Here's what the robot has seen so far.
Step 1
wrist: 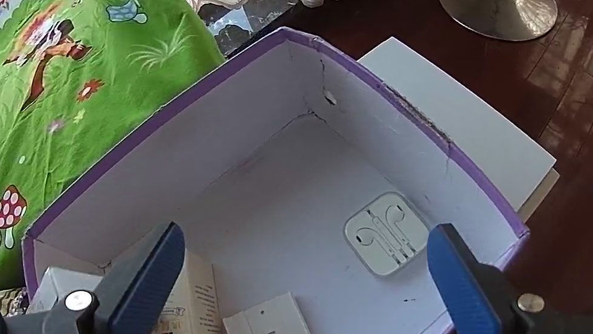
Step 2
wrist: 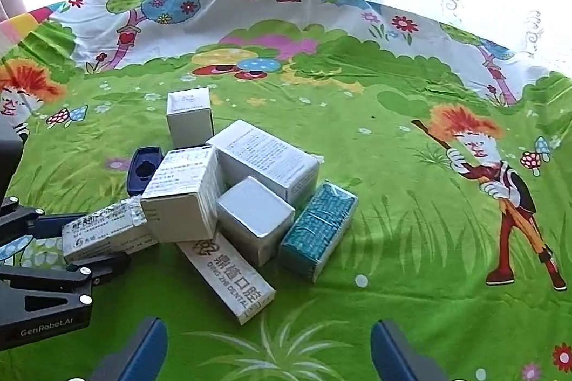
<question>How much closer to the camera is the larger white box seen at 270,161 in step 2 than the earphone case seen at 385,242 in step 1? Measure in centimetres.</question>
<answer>4.2</answer>
